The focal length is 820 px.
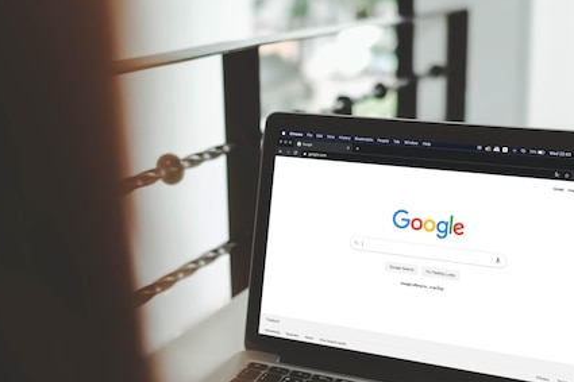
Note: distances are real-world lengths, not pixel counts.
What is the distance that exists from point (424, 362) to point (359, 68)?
1.76m

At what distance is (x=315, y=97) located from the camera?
6007 mm

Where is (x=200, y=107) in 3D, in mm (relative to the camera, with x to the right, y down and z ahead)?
(-259, -252, 2480)

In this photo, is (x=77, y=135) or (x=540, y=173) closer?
(x=77, y=135)

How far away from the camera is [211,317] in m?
1.03

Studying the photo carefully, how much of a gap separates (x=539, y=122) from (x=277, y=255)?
2033mm

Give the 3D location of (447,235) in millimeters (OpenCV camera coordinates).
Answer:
(159, 44, 811)

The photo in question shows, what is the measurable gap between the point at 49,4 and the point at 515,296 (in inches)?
25.8

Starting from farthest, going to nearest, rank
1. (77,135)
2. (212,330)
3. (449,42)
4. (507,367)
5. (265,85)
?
(265,85), (449,42), (212,330), (507,367), (77,135)

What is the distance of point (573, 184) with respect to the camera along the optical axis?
2.55 feet

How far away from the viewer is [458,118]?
258 cm

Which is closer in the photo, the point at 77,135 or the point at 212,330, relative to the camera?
the point at 77,135

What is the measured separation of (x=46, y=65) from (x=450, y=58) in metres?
2.45

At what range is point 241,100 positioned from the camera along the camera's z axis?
1454 millimetres

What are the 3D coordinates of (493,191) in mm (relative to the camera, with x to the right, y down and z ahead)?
(203, 0, 804)

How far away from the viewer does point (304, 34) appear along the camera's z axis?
5.49 ft

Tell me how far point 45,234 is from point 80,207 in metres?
0.01

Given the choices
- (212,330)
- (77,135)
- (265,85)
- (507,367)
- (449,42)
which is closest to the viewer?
(77,135)

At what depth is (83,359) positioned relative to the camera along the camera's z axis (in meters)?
0.23

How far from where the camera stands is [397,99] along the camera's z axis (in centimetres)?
252

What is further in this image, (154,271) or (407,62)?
(407,62)

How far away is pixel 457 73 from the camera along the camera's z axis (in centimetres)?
257

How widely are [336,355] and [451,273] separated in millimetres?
150
